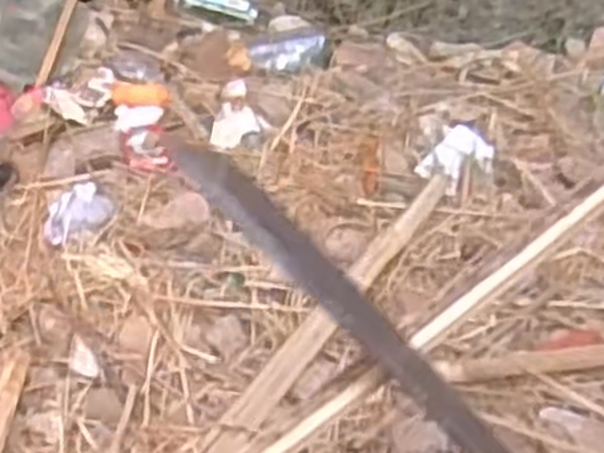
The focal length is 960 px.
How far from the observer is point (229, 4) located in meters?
1.560

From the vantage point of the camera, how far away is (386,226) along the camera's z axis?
1207mm

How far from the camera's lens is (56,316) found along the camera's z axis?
1089 mm

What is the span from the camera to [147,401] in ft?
3.309

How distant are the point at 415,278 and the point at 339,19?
58.2cm

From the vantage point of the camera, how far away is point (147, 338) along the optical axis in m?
1.068

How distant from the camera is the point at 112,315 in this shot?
1.087 m

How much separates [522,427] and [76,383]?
0.461m

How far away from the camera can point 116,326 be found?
1.077 meters

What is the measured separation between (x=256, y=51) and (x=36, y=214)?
485 mm

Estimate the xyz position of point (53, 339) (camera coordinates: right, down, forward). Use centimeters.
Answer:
(-28.0, 12.8, 106.4)

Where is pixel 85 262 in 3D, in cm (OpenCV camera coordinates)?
(-26.1, 4.4, 113.9)

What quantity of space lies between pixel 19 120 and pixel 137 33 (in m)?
0.264

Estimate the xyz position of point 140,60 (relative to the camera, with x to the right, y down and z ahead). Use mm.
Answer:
(-250, -258, 1457)

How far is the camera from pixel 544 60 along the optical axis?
4.963 ft

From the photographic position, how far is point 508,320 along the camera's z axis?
3.658 feet
